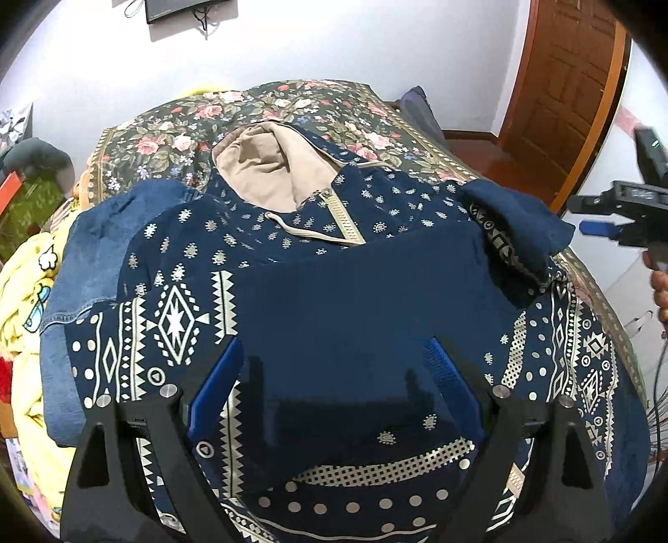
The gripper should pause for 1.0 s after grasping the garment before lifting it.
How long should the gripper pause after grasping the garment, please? 1.0 s
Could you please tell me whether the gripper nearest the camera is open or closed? It is open.
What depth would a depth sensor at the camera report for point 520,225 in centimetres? 19.3 cm.
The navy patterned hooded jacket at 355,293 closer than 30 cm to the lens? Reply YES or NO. YES.
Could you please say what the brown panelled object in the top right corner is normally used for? It is a door, used for entering or closing off a room.
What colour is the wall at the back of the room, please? The wall at the back is white.
